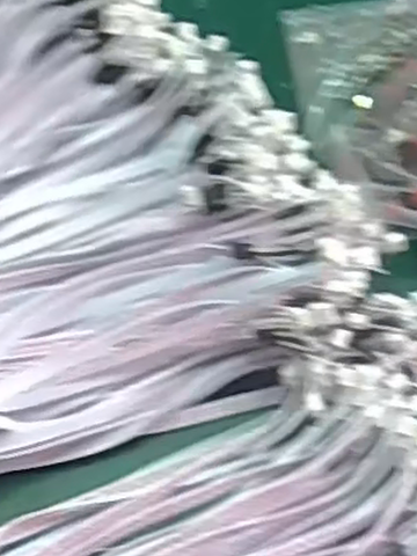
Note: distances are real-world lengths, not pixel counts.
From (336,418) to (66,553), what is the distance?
0.127 m

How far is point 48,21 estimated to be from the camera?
0.497 m

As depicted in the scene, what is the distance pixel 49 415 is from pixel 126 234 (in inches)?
3.89

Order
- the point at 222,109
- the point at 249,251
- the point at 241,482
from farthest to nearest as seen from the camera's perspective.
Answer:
the point at 222,109, the point at 249,251, the point at 241,482

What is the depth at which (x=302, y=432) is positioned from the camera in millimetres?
370

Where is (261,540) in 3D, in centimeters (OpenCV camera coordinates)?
(2.2, 10.8, 34.3)

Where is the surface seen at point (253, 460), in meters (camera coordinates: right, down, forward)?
(0.019, 0.079, 0.362)

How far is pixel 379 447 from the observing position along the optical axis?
1.171ft

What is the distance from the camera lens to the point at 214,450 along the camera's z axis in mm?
375

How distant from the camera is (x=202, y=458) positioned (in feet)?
1.226

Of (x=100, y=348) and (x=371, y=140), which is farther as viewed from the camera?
(x=371, y=140)

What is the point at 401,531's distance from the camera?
1.130 feet

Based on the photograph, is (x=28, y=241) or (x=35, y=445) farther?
(x=28, y=241)

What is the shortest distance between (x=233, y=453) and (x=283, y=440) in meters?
0.023

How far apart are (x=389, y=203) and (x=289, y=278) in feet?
0.270

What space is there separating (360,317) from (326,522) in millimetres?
95

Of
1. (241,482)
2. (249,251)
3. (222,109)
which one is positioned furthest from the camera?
(222,109)

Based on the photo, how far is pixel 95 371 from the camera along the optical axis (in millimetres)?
390

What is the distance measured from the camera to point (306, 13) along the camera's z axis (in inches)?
20.53

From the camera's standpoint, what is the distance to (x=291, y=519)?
34.7cm

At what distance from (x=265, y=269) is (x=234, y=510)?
10.9cm

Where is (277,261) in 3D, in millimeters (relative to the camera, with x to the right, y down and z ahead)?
(32, -7, 389)
